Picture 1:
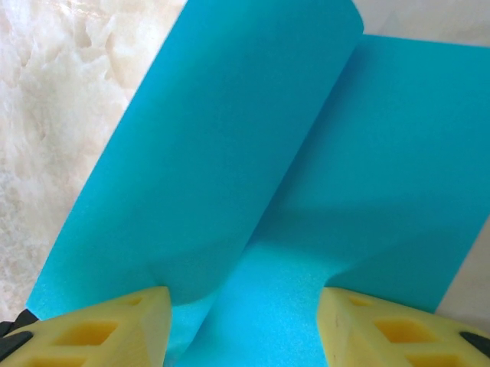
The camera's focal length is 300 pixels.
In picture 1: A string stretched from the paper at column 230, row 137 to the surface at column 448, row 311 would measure 6.8 cm.
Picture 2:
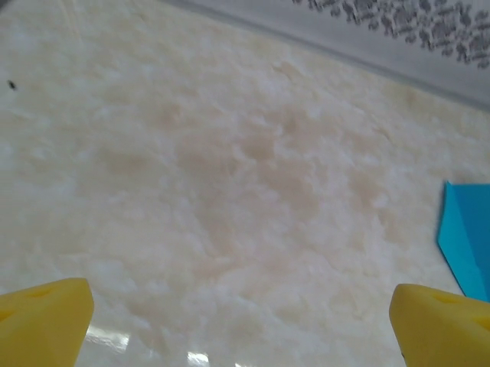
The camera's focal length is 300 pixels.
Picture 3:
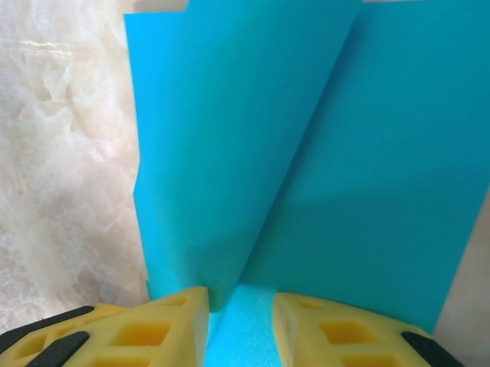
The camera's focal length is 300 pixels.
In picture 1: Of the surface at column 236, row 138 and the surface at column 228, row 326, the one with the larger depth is the surface at column 228, row 326.
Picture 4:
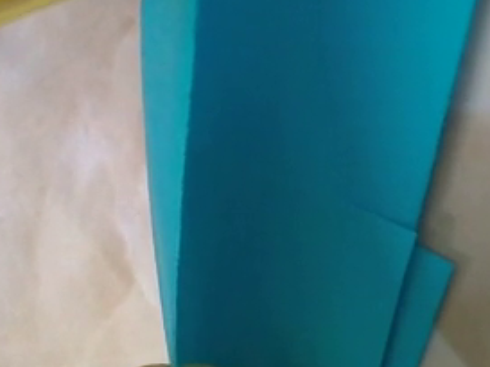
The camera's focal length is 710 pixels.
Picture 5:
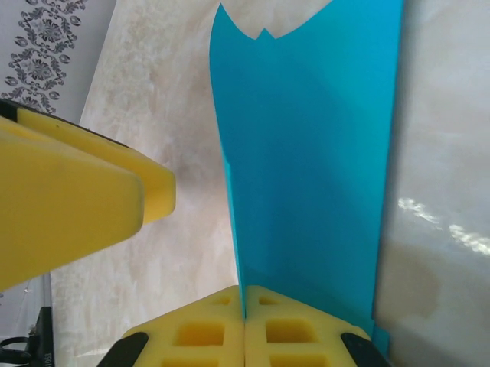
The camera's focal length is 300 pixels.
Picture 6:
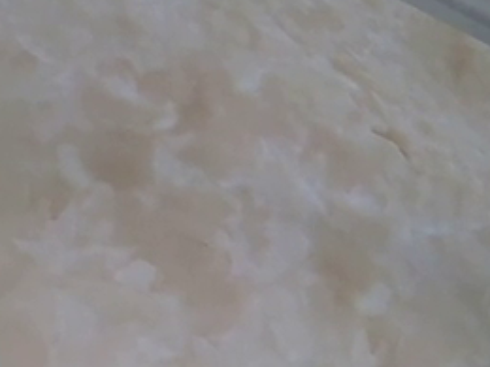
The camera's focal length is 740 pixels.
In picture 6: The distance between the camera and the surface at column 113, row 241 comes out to 34.7 cm.
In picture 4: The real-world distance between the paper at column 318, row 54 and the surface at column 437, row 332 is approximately 3.5 cm.
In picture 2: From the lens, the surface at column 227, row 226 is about 29.7 cm away.
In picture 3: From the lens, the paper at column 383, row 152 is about 6.2 cm away.
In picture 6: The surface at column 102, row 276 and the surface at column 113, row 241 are 1.8 cm apart.
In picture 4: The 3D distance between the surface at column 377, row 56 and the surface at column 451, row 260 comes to 2.5 cm.
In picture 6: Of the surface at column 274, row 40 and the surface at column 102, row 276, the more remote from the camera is the surface at column 274, row 40.
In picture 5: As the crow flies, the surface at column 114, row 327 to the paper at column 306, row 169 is 18.2 cm.
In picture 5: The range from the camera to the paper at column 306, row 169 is 10.3 cm.
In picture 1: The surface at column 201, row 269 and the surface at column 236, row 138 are 4.0 cm apart.
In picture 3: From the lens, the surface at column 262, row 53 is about 6.5 cm away.
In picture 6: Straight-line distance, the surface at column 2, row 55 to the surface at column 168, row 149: 9.6 cm.
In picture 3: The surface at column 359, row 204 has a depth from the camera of 6.8 cm.
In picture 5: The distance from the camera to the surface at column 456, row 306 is 6.5 cm.
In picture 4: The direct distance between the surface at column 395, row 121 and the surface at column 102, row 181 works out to 6.0 cm.
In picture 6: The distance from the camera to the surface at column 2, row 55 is 35.9 cm.
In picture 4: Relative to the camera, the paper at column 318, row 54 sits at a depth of 8.7 cm.
